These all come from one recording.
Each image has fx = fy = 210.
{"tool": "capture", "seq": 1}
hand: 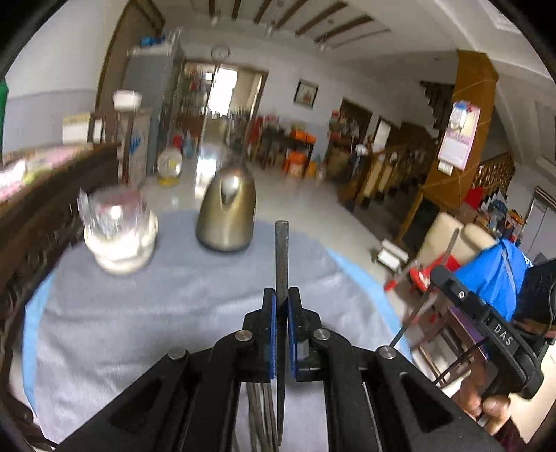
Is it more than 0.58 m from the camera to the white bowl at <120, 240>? no
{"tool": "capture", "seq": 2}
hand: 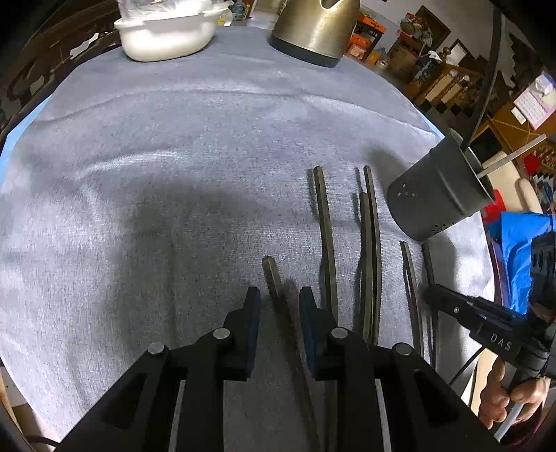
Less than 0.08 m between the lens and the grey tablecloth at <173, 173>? no
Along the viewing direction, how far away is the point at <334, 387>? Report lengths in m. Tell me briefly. Around 0.1 m.
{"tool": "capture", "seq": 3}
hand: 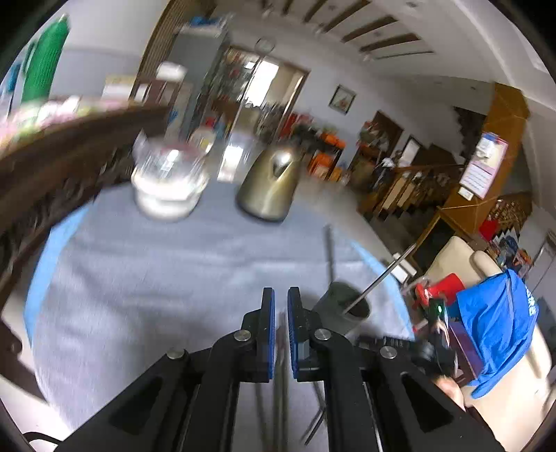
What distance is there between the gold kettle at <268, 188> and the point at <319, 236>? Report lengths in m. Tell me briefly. Close to 0.2 m.
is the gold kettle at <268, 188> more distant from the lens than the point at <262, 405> yes
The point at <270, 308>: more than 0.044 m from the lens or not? yes
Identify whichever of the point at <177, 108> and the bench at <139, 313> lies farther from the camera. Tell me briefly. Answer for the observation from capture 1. I think the point at <177, 108>.
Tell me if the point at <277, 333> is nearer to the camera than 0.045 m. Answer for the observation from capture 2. no
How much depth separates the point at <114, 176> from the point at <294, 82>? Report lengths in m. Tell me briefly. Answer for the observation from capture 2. The point at <294, 82> is 0.1 m farther back.
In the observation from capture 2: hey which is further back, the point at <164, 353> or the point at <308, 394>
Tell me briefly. I'd go with the point at <308, 394>.
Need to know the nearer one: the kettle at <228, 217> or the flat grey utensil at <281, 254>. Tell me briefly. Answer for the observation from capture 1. The flat grey utensil is the nearer one.
